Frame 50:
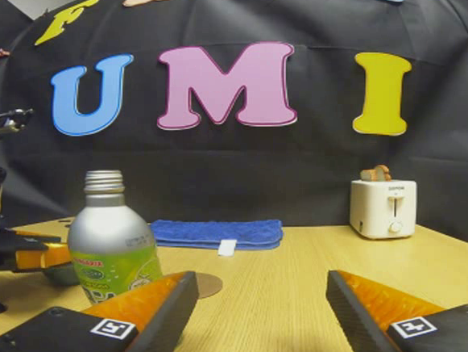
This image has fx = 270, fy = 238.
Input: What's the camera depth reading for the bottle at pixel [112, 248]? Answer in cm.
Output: 13.3 centimeters
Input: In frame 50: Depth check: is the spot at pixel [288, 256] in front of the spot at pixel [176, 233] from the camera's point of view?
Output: yes
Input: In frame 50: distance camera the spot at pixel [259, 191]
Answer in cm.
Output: 66.9 centimeters
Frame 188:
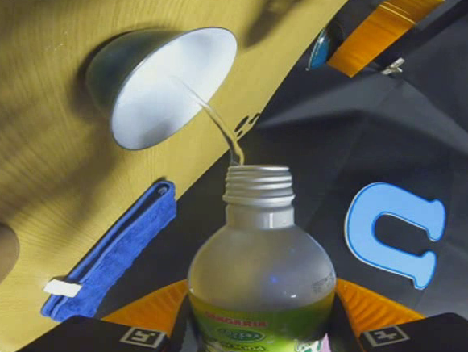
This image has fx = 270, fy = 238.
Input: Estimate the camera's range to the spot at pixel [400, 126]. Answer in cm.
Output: 54.2 centimeters
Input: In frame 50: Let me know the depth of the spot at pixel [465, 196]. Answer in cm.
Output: 49.9 centimeters
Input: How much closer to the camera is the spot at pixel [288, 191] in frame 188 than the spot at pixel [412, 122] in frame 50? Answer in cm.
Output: 45.2 centimeters
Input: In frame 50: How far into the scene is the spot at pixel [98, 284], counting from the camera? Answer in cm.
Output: 12.9 centimeters
